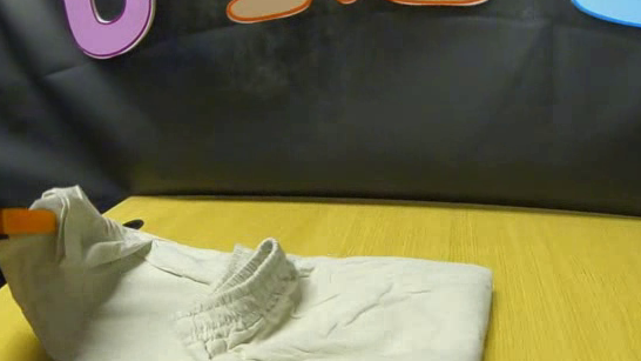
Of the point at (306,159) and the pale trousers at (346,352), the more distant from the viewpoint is the point at (306,159).
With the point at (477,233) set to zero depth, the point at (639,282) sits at -15.4 cm.
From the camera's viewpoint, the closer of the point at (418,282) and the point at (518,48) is the point at (418,282).
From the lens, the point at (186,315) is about 30.4 cm away.
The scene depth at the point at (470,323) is 26.6 cm.
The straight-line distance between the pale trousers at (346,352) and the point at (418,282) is 11.6 cm.
